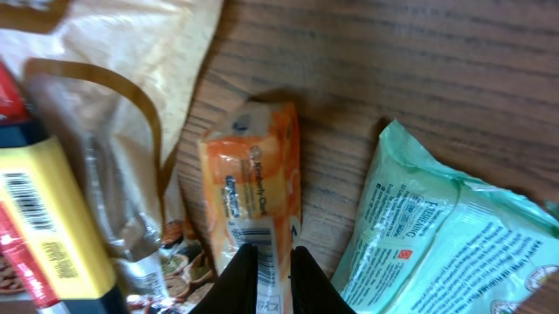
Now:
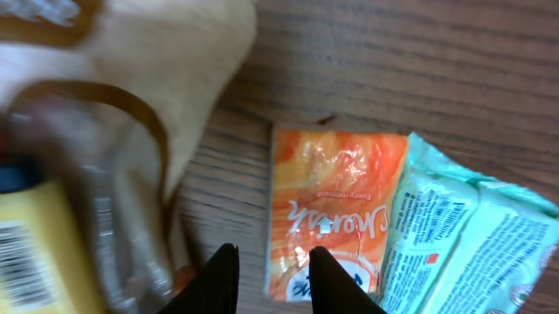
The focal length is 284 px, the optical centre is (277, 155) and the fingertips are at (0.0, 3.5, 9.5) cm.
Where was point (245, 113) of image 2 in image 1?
[230, 88]
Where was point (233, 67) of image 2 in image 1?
[205, 44]
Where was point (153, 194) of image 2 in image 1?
[148, 157]
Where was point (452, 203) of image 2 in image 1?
[424, 201]
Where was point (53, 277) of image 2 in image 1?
[54, 214]
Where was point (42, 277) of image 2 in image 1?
[46, 212]
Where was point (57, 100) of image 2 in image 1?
[46, 77]
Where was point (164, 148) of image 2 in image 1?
[154, 118]
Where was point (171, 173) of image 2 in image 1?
[165, 139]
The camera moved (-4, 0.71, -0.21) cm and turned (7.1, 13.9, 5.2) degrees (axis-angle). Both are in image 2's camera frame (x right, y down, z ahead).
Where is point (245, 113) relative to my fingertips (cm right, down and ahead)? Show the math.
Same point in image 1: (230, 88)
Lens distortion: small
Without the rotation = (230, 88) rotated by (-7.1, -13.9, -5.2) degrees = (152, 129)
Parallax in x = 152 - 245 = -93 px
Pixels from centre = 152 - 277 = -125 px
Depth = (focal length * move right - pixels from centre * move ahead) / parallax = (284 * (-4) - (-125) * (-0.21)) / (-93) = (-1136 - 26.25) / (-93) = -1162.25 / (-93) = 12.5 cm
Right of the camera = (x - centre x) * depth / focal length = (245 - 277) * 12.5 / 284 = -1.4 cm
Down from the camera = (y - centre y) * depth / focal length = (113 - 155) * 12.5 / 284 = -1.8 cm
Offset = (right, down, depth) - fingertips = (-1.4, -1.8, 12.5) - (0.0, 3.5, 9.5) = (-1.4, -5.3, 3.0) cm
If I closed now, would that point be between the fingertips? no
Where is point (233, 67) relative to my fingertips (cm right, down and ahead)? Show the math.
Same point in image 1: (205, 44)
Lens distortion: small
Without the rotation = (205, 44) rotated by (-7.1, -13.9, -5.2) degrees = (121, 85)
Parallax in x = 121 - 233 = -112 px
Pixels from centre = 121 - 277 = -156 px
Depth = (focal length * move right - pixels from centre * move ahead) / parallax = (284 * (-4) - (-156) * (-0.21)) / (-112) = (-1136 - 32.76) / (-112) = -1168.76 / (-112) = 10.4 cm
Right of the camera = (x - centre x) * depth / focal length = (233 - 277) * 10.4 / 284 = -1.6 cm
Down from the camera = (y - centre y) * depth / focal length = (67 - 155) * 10.4 / 284 = -3.2 cm
Offset = (right, down, depth) - fingertips = (-1.6, -3.2, 10.4) - (0.0, 3.5, 9.5) = (-1.6, -6.7, 0.9) cm
If I closed now, would that point be between the fingertips? no
